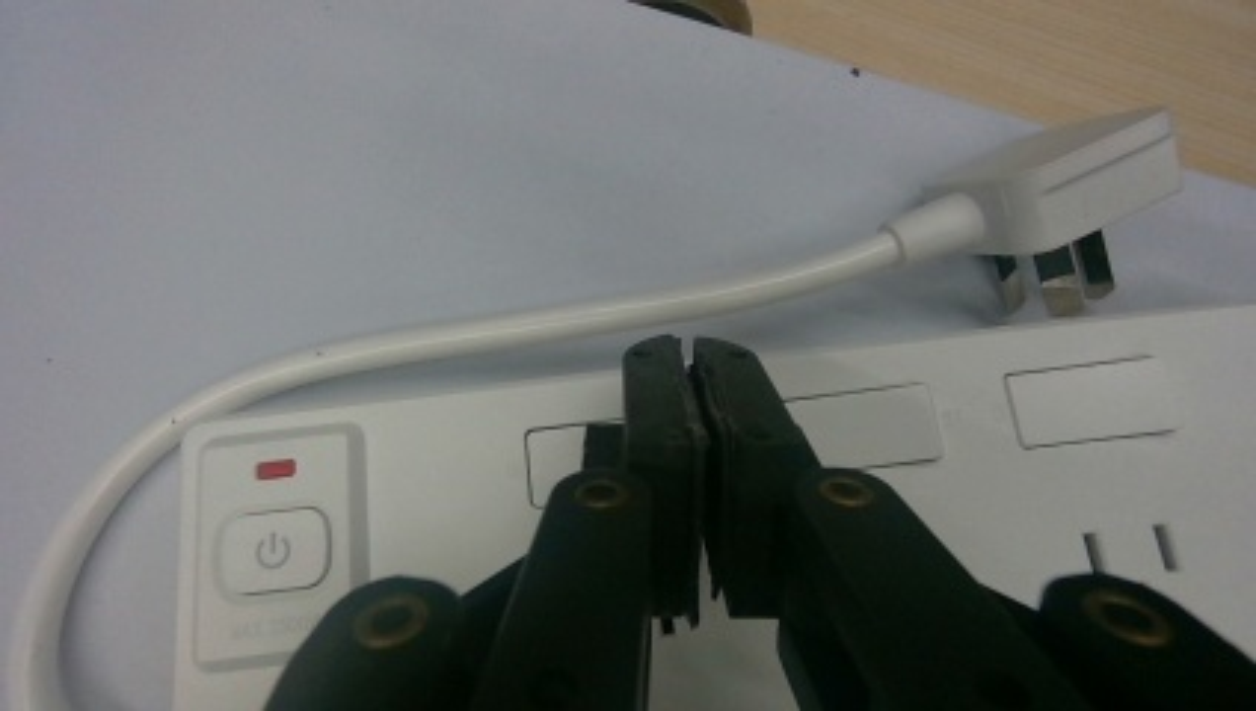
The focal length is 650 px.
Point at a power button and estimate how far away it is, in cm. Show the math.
Pixel: (276, 540)
Endpoints: (222, 556), (328, 546)
Span in the image = √((328 − 222)² + (556 − 546)²) = 106 px
Real span ≈ 1.8 cm
Depth = focal length × real span / span in the image = 650 × 1.8 / 106 = 11.0 cm
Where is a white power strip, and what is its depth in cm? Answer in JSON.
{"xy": [1059, 436], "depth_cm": 11.3}
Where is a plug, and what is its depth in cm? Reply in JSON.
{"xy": [1091, 170], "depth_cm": 11.4}
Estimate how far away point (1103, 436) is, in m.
0.11
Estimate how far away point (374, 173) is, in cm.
15.4
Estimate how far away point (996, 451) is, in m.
0.11
